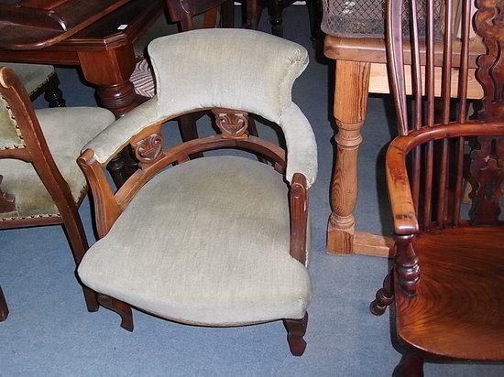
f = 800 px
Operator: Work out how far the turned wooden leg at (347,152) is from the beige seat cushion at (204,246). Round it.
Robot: 0.5 m
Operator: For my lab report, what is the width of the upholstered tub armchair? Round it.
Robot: 0.6 m
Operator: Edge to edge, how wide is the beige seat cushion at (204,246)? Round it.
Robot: 0.5 m
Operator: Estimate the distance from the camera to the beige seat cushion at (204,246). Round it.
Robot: 2.1 m
